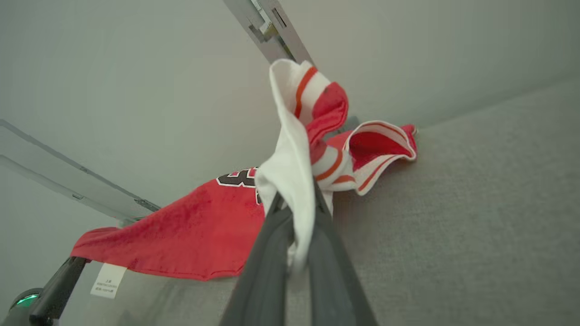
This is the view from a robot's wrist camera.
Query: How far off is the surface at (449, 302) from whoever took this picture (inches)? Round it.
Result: 6 in
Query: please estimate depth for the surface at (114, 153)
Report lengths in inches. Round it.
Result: 31 in
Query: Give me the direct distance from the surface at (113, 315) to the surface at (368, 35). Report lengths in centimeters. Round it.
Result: 63 cm
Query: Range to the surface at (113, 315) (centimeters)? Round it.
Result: 34 cm
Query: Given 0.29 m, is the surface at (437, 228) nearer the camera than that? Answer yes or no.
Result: yes
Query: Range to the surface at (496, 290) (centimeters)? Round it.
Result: 14 cm
